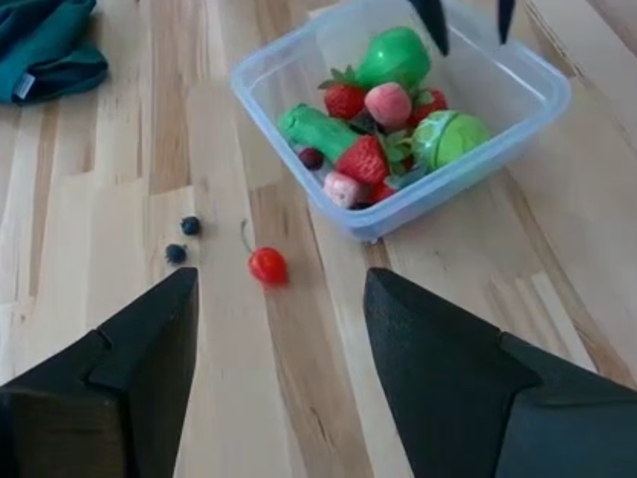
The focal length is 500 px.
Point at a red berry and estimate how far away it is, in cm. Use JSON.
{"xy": [268, 264], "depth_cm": 33.2}
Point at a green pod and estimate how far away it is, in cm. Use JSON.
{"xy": [323, 130], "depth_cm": 35.1}
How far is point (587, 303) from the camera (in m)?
0.28
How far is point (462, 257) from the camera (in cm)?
31.8
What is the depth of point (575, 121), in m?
0.35
